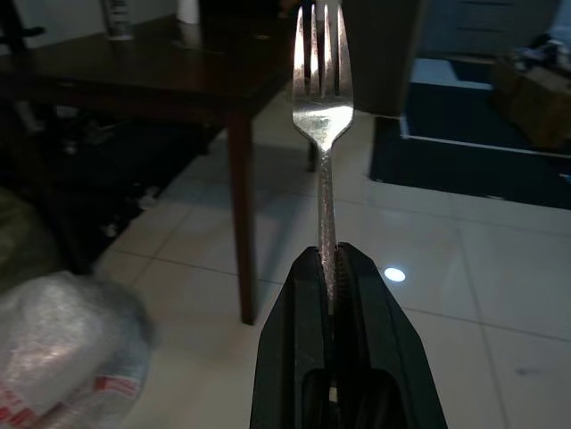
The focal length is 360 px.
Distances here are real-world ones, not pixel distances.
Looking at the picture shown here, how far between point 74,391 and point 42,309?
18.4 centimetres

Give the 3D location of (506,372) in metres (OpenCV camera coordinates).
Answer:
(0.571, 0.423, 0.940)

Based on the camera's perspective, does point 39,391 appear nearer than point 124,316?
Yes

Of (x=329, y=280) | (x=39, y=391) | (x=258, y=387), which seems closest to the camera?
(x=258, y=387)

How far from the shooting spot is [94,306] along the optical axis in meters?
0.796

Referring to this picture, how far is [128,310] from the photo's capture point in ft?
3.324

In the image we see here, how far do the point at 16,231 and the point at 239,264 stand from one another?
1.727ft

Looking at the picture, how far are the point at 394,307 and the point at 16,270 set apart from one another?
1007 millimetres

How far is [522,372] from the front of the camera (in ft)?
3.087

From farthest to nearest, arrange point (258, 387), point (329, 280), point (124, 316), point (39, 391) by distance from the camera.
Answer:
1. point (124, 316)
2. point (39, 391)
3. point (329, 280)
4. point (258, 387)

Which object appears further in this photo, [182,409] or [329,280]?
[182,409]

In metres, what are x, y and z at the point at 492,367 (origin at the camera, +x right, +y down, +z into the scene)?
(0.542, 0.416, 0.950)

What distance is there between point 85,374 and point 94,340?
0.070 m

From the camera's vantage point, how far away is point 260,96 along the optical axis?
732mm

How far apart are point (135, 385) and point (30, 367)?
25.8 cm

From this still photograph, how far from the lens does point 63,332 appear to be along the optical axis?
0.729 meters

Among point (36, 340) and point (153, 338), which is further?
point (153, 338)

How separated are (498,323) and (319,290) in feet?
3.923

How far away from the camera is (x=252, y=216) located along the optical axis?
857 millimetres

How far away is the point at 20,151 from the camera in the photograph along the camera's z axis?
888 mm

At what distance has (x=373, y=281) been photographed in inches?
3.29

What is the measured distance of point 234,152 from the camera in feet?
2.408

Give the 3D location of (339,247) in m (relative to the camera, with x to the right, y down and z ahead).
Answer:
(0.015, 0.010, 0.100)
